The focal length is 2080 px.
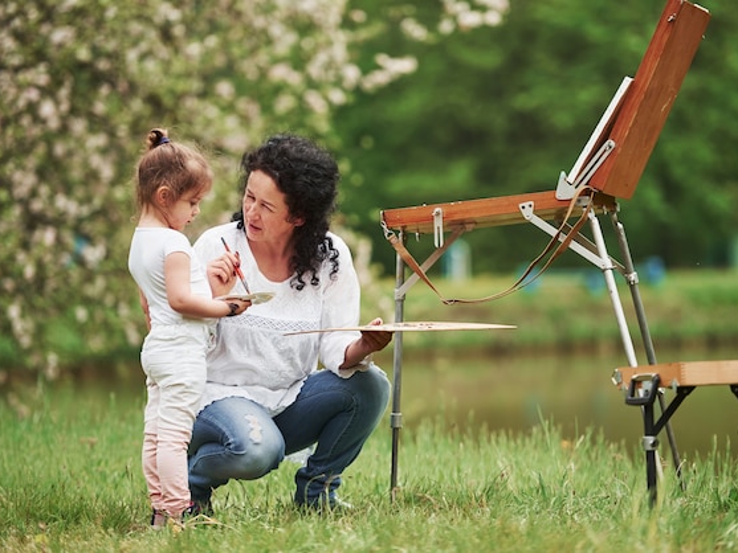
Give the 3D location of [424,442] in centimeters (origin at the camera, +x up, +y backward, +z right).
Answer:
(-84, -1056, 28)

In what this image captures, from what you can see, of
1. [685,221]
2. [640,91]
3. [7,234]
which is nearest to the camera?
[640,91]

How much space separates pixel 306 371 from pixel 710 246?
43.2 meters

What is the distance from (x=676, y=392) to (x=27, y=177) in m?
8.72

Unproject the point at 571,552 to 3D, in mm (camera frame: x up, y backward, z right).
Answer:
(-682, -5138, 500)

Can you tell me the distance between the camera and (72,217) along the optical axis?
1422 cm

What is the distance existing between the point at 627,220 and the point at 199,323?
33.7 meters

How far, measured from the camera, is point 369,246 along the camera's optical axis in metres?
16.6

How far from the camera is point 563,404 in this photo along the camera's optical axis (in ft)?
64.1

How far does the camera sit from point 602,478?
8.18 metres

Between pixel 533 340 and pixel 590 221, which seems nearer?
pixel 590 221

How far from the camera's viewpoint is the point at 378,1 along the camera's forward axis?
39.4 meters

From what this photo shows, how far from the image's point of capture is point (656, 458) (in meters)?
5.88

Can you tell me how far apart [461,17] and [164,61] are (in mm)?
3027

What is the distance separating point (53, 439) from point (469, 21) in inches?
298

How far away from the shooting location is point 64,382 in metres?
21.8

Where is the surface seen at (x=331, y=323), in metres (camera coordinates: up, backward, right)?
(-0.16, -7.11, -0.13)

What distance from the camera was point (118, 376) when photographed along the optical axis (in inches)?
936

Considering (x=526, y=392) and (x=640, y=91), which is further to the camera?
(x=526, y=392)

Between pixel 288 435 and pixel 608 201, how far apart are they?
1354 millimetres

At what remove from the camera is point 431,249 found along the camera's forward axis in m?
40.7

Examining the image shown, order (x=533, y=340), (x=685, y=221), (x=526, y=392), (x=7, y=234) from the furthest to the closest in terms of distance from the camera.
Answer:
(x=685, y=221), (x=533, y=340), (x=526, y=392), (x=7, y=234)

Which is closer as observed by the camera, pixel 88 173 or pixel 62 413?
pixel 62 413
